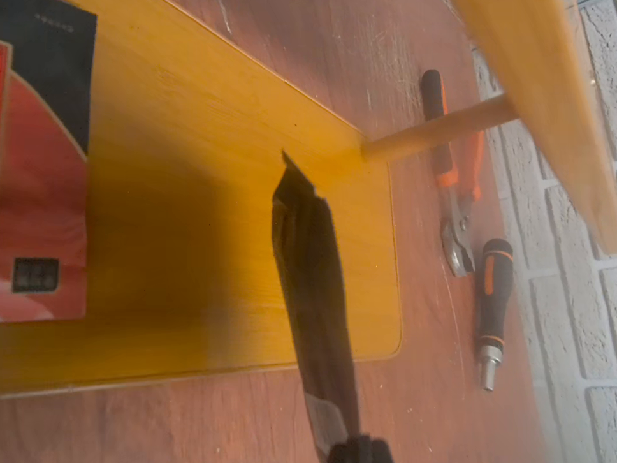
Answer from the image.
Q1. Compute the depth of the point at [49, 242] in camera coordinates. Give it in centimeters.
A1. roughly 13.2 centimeters

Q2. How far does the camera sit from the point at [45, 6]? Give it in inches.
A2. roughly 5.6 inches

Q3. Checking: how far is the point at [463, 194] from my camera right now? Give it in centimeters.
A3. roughly 43.1 centimeters

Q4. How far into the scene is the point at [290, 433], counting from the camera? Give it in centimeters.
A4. roughly 20.1 centimeters

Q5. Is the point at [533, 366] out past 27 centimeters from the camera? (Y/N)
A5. Y

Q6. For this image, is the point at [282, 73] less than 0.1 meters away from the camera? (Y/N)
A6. N

